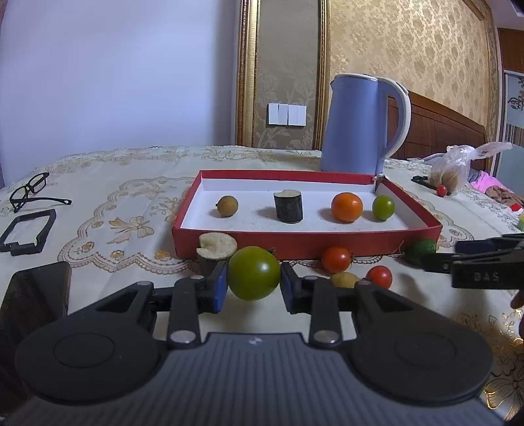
The blue kettle seen at (360, 125) and the small green tomato seen at (383, 207): which of them is farther from the lens? Answer in a sentence.
Answer:
Checking the blue kettle seen at (360, 125) against the small green tomato seen at (383, 207), the farther from the camera turns out to be the blue kettle.
In this picture, how far from the camera is the small brown fruit seen at (228, 205)? I need it in centimetres. Answer in a sentence.
Answer:
From where the picture was taken, the small brown fruit seen at (228, 205) is about 29.9 cm away.
How wide is the dark stump seen at (288, 206) where the fingers would close on it? I need it in centimetres. Answer in a sentence.
Answer:
To grasp the dark stump seen at (288, 206), the gripper must open about 3.3 cm.
Can you estimate how wide the small brown fruit seen at (228, 205) actually is? I need it in centimetres. Answer in a sentence.
Answer:
To fit around the small brown fruit seen at (228, 205), the fingers should spread 2.8 cm.
Pick the nearer of the big green tomato seen at (254, 274) and the worktop seen at (115, 203). Answer in a sentence.
Answer:
Between the worktop seen at (115, 203) and the big green tomato seen at (254, 274), the nearer to the camera turns out to be the big green tomato.
Checking: how far is the big green tomato seen at (254, 274) from the small green tomato seen at (383, 207)? I need it in centimetres. Reply in plain English.
Answer:
Straight-line distance, the big green tomato seen at (254, 274) to the small green tomato seen at (383, 207): 25.2 cm.
